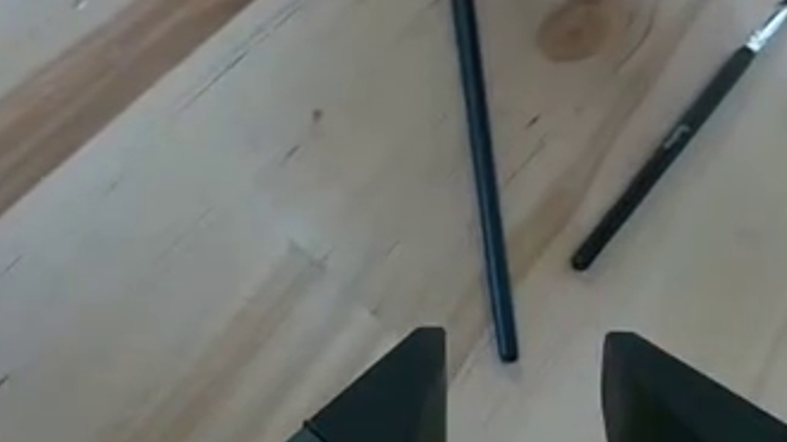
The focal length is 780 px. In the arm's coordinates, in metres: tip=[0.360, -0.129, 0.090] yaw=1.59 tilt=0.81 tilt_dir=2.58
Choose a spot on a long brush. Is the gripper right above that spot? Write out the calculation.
Long brush: at (474, 111)
Spot straight below the gripper: (337, 413)
Offset right in the image ≈ 0.032 m
Offset up in the image ≈ 0.079 m
Image right, in the arm's axes = (cos(yaw), sin(yaw)) = (cos(1.59), sin(1.59)) = (-0.019, 1.000)
Image up, in the arm's axes = (-sin(yaw), cos(yaw)) = (-1.000, -0.019)
Move = offset right · image right + offset up · image up = 0.032 · (-0.019, 1.000) + 0.079 · (-1.000, -0.019) = (-0.080, 0.030) m
Goal = tip + move = (0.360, -0.129) + (-0.080, 0.030) = (0.280, -0.099) m
Distance to move = √((-0.080)² + 0.030²) = 0.085 m
Lined up (within 0.02 m)? 0.085 ≥ 0.02, so no
